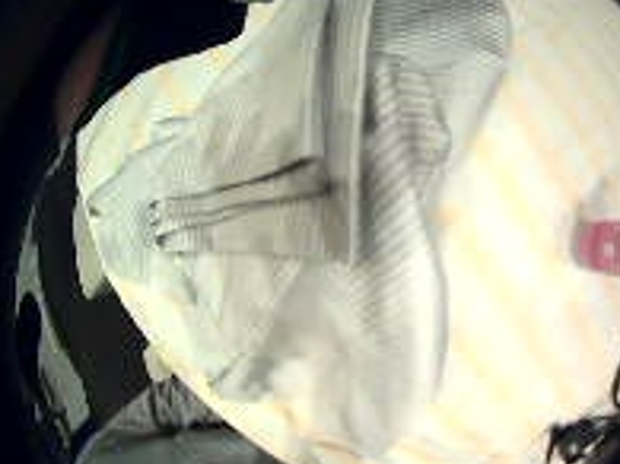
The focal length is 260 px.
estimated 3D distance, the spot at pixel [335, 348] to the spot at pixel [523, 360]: 19.9 centimetres
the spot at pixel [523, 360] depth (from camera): 17.8 centimetres
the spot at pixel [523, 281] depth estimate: 18.2 centimetres
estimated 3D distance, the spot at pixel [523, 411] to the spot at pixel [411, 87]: 36.9 centimetres
